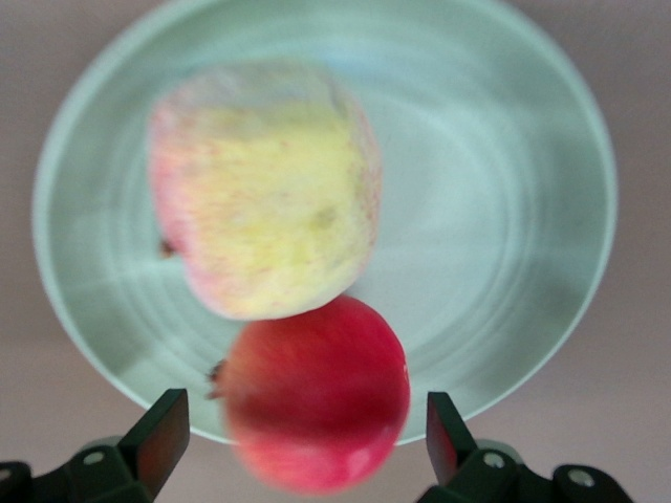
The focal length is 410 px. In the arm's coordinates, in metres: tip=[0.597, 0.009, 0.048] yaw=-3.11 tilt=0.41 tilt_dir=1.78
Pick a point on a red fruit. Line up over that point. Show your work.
Red fruit: pixel (312, 385)
Going straight down, the gripper lands at: (311, 400)
Error right in the picture ≈ 0.001 m
Error up in the picture ≈ 0.027 m
Picture right, in the arm's axes = (cos(yaw), sin(yaw)) = (cos(-3.11), sin(-3.11)) = (-1.000, -0.032)
Picture up, in the arm's axes = (-sin(yaw), cos(yaw)) = (0.032, -1.000)
Move = error right × picture right + error up × picture up = 0.001 × (-1.000, -0.032) + 0.027 × (0.032, -1.000) = (0.000, -0.027) m
Goal = tip + move = (0.597, 0.009) + (0.000, -0.027) = (0.597, -0.018) m
Length of the move = √(0.000² + (-0.027)²) = 0.027 m
Lined up already (within 0.02 m)? 0.027 ≥ 0.02, so no
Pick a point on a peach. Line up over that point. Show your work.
Peach: pixel (266, 167)
Going straight down, the gripper lands at: (311, 400)
Error right in the picture ≈ -0.007 m
Error up in the picture ≈ 0.103 m
Picture right, in the arm's axes = (cos(yaw), sin(yaw)) = (cos(-3.11), sin(-3.11)) = (-1.000, -0.032)
Picture up, in the arm's axes = (-sin(yaw), cos(yaw)) = (0.032, -1.000)
Move = error right × picture right + error up × picture up = -0.007 × (-1.000, -0.032) + 0.103 × (0.032, -1.000) = (0.010, -0.103) m
Goal = tip + move = (0.597, 0.009) + (0.010, -0.103) = (0.607, -0.094) m
Length of the move = √(0.010² + (-0.103)²) = 0.103 m
Lined up already (within 0.02 m)? 0.103 ≥ 0.02, so no
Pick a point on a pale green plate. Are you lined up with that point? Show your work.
Pale green plate: pixel (483, 275)
Going straight down, the gripper lands at: (311, 400)
Error right in the picture ≈ 0.087 m
Error up in the picture ≈ 0.024 m
Picture right, in the arm's axes = (cos(yaw), sin(yaw)) = (cos(-3.11), sin(-3.11)) = (-1.000, -0.032)
Picture up, in the arm's axes = (-sin(yaw), cos(yaw)) = (0.032, -1.000)
Move = error right × picture right + error up × picture up = 0.087 × (-1.000, -0.032) + 0.024 × (0.032, -1.000) = (-0.086, -0.027) m
Goal = tip + move = (0.597, 0.009) + (-0.086, -0.027) = (0.511, -0.018) m
Length of the move = √((-0.086)² + (-0.027)²) = 0.090 m
Lined up (within 0.02 m)? 0.090 ≥ 0.02, so no
